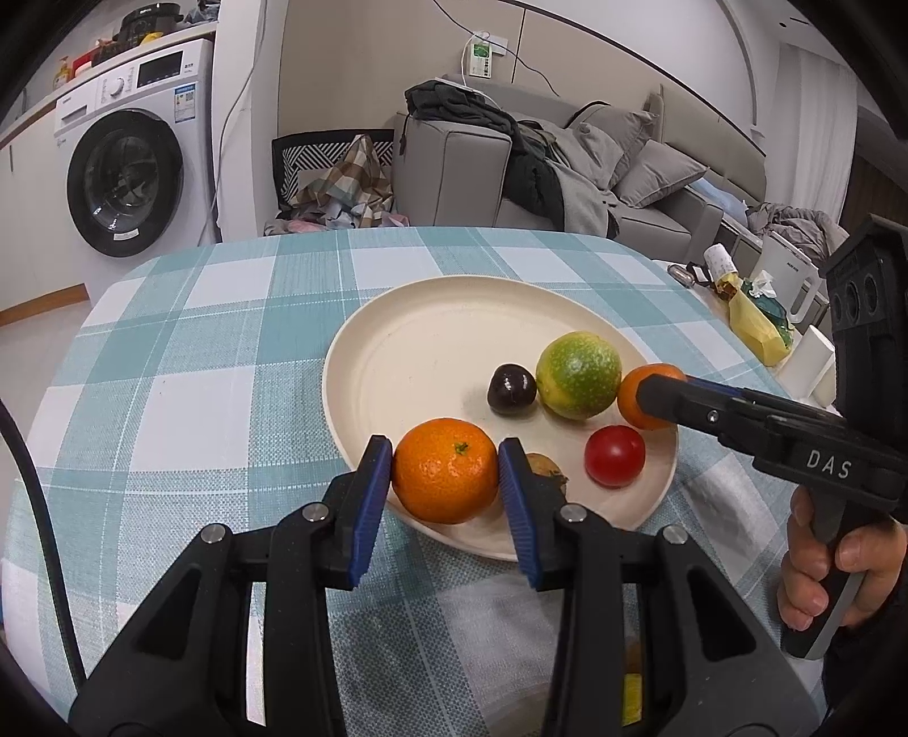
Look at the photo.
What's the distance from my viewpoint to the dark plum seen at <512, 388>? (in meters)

Close to 0.174 m.

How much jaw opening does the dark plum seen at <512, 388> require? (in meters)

About 0.025 m across.

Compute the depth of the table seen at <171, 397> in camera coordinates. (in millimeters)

Approximately 162 mm.

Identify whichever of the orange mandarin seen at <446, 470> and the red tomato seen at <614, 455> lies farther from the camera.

It's the red tomato.

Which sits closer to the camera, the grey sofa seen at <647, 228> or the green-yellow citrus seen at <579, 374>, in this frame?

It's the green-yellow citrus.

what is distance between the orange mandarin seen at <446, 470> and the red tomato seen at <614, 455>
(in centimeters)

~8.7 cm

